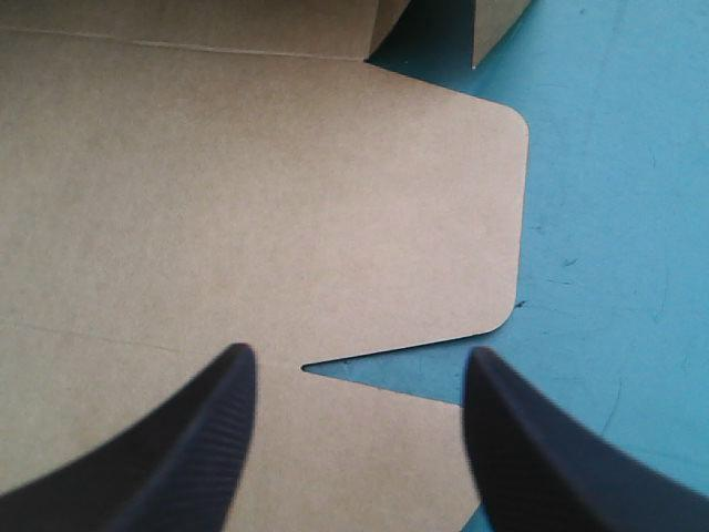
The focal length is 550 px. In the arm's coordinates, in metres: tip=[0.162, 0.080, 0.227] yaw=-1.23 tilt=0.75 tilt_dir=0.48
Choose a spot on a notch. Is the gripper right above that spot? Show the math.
Notch: at (388, 371)
Spot straight below the gripper: (390, 421)
Offset right in the image ≈ -0.001 m
Offset up in the image ≈ 0.023 m
Image right, in the arm's axes = (cos(yaw), sin(yaw)) = (cos(-1.23), sin(-1.23)) = (0.334, -0.942)
Image up, in the arm's axes = (-sin(yaw), cos(yaw)) = (0.942, 0.334)
Move = offset right · image right + offset up · image up = -0.001 · (0.334, -0.942) + 0.023 · (0.942, 0.334) = (0.021, 0.009) m
New position = tip + move = (0.162, 0.080) + (0.021, 0.009) = (0.183, 0.089) m
Length of the move = √(0.021² + 0.009²) = 0.023 m
Lined up (within 0.02 m)? 0.023 ≥ 0.02, so no
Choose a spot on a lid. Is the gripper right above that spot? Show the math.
Lid: at (221, 200)
Spot straight below the gripper: (390, 421)
Offset right in the image ≈ -0.091 m
Offset up in the image ≈ 0.113 m
Image right, in the arm's axes = (cos(yaw), sin(yaw)) = (cos(-1.23), sin(-1.23)) = (0.334, -0.942)
Image up, in the arm's axes = (-sin(yaw), cos(yaw)) = (0.942, 0.334)
Move = offset right · image right + offset up · image up = -0.091 · (0.334, -0.942) + 0.113 · (0.942, 0.334) = (0.076, 0.123) m
New position = tip + move = (0.162, 0.080) + (0.076, 0.123) = (0.238, 0.203) m
Length of the move = √(0.076² + 0.123²) = 0.145 m
Lined up (within 0.02 m)? 0.145 ≥ 0.02, so no
